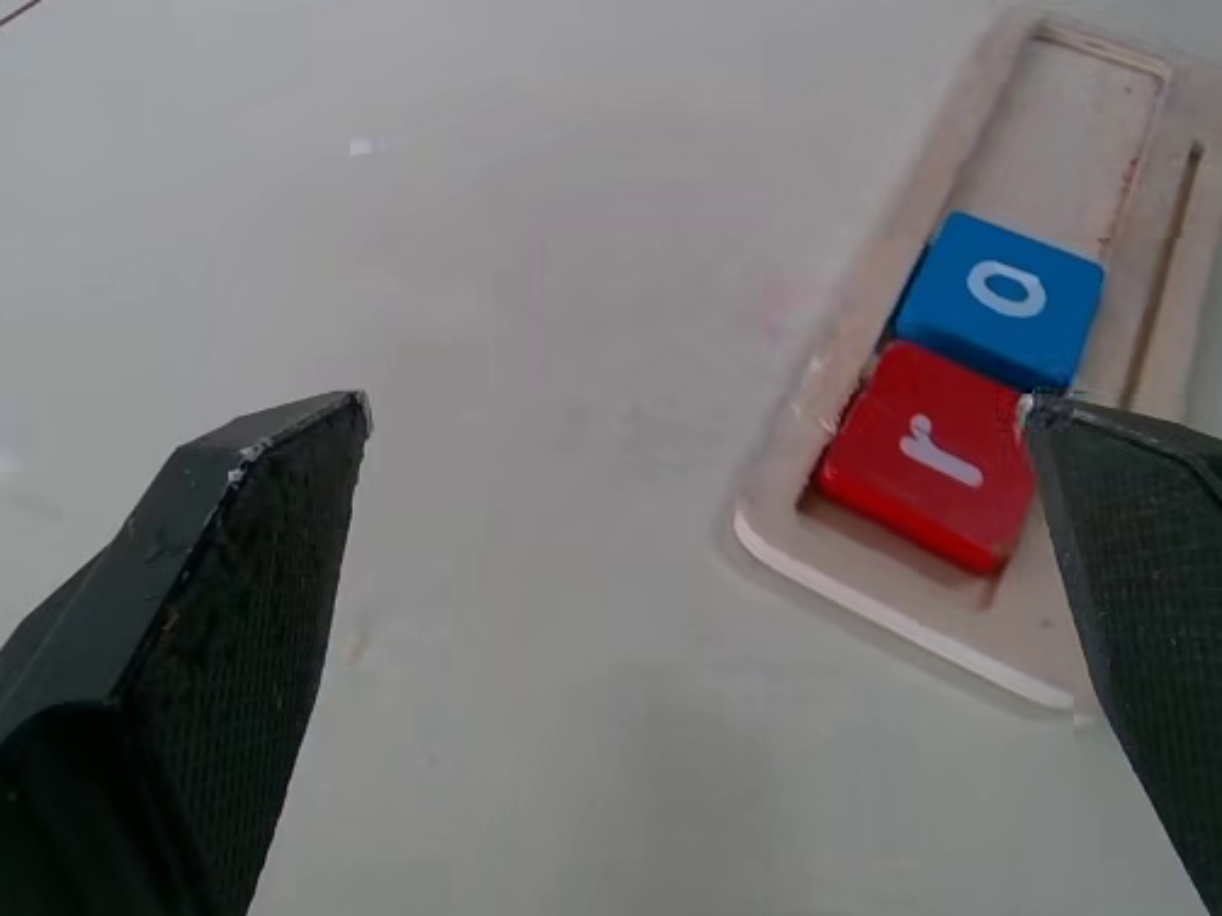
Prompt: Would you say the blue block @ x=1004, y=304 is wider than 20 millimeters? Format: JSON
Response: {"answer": true}

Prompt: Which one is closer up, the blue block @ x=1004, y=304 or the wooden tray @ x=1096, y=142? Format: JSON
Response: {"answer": "blue block"}

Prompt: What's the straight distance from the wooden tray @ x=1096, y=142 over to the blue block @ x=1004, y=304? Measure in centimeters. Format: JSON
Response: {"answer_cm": 7.1}

